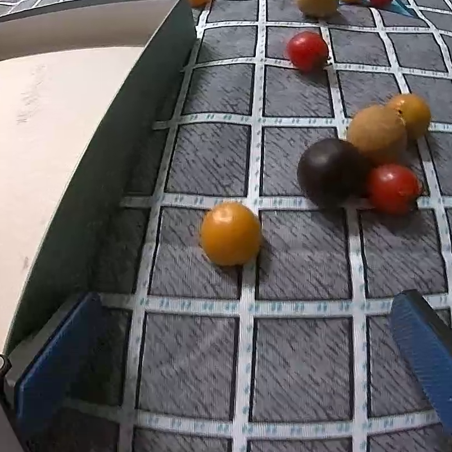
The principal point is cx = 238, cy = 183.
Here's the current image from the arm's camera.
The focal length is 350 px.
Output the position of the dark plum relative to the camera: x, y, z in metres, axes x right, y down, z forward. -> 0.030, -0.007, 0.120
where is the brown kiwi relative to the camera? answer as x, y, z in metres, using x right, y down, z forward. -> 0.051, -0.022, 0.127
